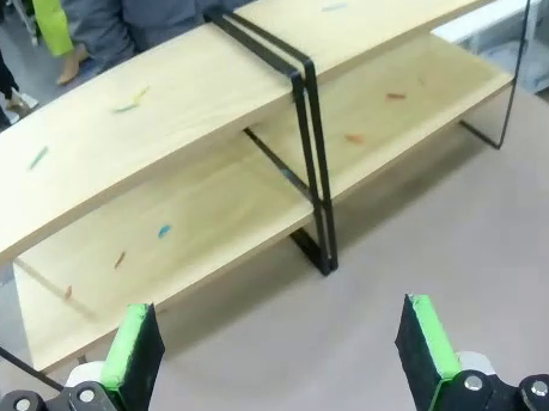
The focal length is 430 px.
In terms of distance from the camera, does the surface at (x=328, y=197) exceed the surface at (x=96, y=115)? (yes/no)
yes
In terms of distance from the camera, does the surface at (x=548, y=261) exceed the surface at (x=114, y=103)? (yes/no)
yes
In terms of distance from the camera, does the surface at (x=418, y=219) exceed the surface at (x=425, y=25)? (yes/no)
yes
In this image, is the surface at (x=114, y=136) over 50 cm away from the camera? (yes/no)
no
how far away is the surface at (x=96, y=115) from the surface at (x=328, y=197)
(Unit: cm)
28.0 cm
